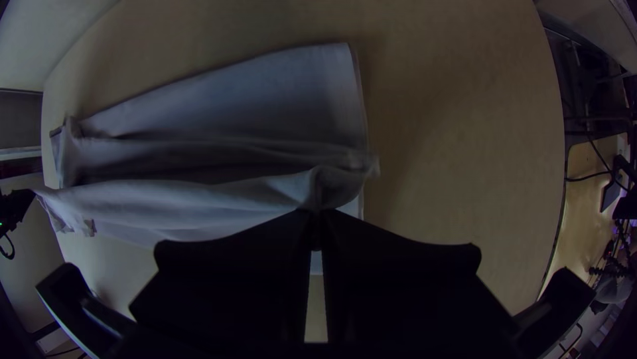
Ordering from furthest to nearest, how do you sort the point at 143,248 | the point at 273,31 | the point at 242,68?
the point at 143,248 → the point at 273,31 → the point at 242,68

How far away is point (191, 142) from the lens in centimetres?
18.4

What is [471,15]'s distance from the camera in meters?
0.172

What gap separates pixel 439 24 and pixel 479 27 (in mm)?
53

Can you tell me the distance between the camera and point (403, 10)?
0.595ft

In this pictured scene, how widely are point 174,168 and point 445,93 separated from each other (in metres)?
0.267

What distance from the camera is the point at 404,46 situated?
0.184 meters

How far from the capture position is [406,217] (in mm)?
193

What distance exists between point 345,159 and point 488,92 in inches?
6.54

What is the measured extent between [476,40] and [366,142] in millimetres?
167

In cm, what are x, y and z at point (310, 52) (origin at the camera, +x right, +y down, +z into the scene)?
(-0.5, -7.6, 16.4)

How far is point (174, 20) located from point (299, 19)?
6.39 inches

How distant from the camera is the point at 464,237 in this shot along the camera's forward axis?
0.188 metres

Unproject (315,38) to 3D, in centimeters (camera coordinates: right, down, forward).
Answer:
(-0.2, -10.4, 19.1)

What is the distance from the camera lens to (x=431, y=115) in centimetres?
18.6

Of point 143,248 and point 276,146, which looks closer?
point 276,146

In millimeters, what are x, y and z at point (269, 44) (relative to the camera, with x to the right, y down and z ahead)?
(-45, -100, 195)

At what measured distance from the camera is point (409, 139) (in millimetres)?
189

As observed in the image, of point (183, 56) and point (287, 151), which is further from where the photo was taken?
point (183, 56)

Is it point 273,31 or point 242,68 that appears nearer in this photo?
point 242,68

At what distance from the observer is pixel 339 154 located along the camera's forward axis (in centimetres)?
17.0

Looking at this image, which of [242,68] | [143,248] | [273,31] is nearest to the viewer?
[242,68]

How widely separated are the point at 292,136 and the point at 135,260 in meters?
0.306
